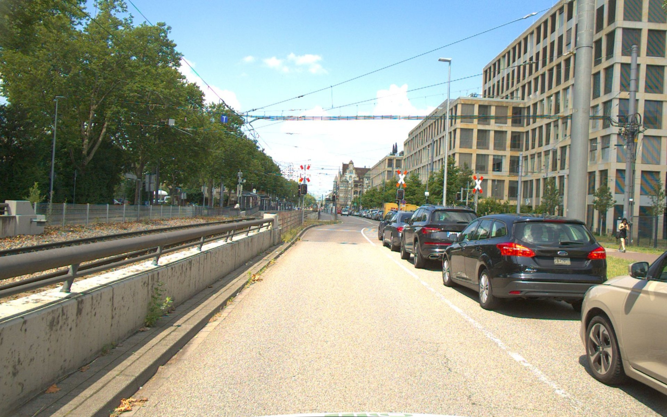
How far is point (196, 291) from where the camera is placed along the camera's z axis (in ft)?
27.9

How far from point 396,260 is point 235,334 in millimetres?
10814

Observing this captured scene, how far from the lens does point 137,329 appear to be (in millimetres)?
5903

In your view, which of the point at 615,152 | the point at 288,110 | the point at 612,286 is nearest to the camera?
the point at 612,286

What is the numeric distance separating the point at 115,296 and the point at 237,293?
13.5 feet

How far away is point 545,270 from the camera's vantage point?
8.12 metres

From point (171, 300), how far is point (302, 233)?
975 inches

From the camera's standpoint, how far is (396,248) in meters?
21.3

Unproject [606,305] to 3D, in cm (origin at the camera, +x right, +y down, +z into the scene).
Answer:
(246, 88, 514)

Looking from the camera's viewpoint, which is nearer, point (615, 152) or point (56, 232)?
point (56, 232)

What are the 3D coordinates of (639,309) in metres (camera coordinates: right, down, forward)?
(2.47, 0.82, 4.62)

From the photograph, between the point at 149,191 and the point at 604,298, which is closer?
the point at 604,298

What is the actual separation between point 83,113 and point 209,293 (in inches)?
1898

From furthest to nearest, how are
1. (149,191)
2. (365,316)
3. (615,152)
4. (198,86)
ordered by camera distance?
1. (149,191)
2. (198,86)
3. (615,152)
4. (365,316)

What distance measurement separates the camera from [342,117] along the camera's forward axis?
3280 cm

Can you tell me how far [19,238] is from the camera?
19733mm

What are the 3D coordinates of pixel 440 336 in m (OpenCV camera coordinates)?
(1.23, 1.51, 6.79)

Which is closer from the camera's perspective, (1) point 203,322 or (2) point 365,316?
(1) point 203,322

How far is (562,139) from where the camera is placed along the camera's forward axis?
7458 centimetres

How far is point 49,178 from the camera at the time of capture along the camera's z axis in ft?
138

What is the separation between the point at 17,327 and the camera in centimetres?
364

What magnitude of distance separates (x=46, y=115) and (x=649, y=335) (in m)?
46.3

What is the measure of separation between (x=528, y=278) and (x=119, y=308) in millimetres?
5546
